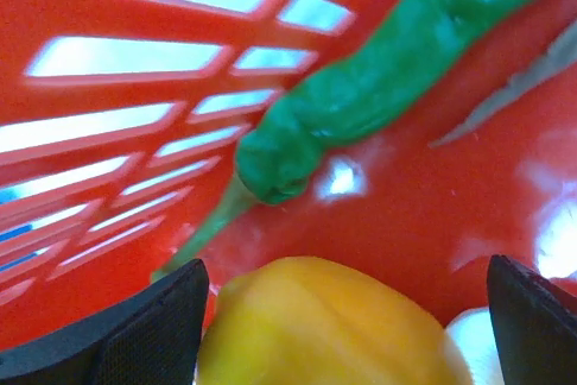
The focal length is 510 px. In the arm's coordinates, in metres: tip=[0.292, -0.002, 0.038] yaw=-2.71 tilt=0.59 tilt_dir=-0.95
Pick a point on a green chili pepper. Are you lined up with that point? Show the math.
Green chili pepper: at (409, 48)
Going straight down, the gripper lands at: (350, 268)
Offset right in the picture ≈ 0.015 m
Offset up in the picture ≈ 0.061 m
Picture right, in the arm's axes = (cos(yaw), sin(yaw)) = (cos(-2.71), sin(-2.71)) = (-0.908, -0.418)
Picture up, in the arm's axes = (-sin(yaw), cos(yaw)) = (0.418, -0.908)
Move = offset right × picture right + offset up × picture up = 0.015 × (-0.908, -0.418) + 0.061 × (0.418, -0.908) = (0.012, -0.062) m
New position = tip + move = (0.292, -0.002) + (0.012, -0.062) = (0.304, -0.064) m
Distance to move = √(0.012² + (-0.062)²) = 0.063 m
Lined up (within 0.02 m)? 0.063 ≥ 0.02, so no
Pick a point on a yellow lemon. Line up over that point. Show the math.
Yellow lemon: at (337, 374)
Going straight down, the gripper lands at: (350, 268)
Offset right in the picture ≈ 0.001 m
Offset up in the picture ≈ -0.016 m
Picture right, in the arm's axes = (cos(yaw), sin(yaw)) = (cos(-2.71), sin(-2.71)) = (-0.908, -0.418)
Picture up, in the arm's axes = (-sin(yaw), cos(yaw)) = (0.418, -0.908)
Move = offset right × picture right + offset up × picture up = 0.001 × (-0.908, -0.418) + (-0.016) × (0.418, -0.908) = (-0.008, 0.014) m
New position = tip + move = (0.292, -0.002) + (-0.008, 0.014) = (0.284, 0.012) m
Distance to move = √((-0.008)² + 0.014²) = 0.016 m
Already lined up (within 0.02 m)? 0.016 < 0.02, so yes
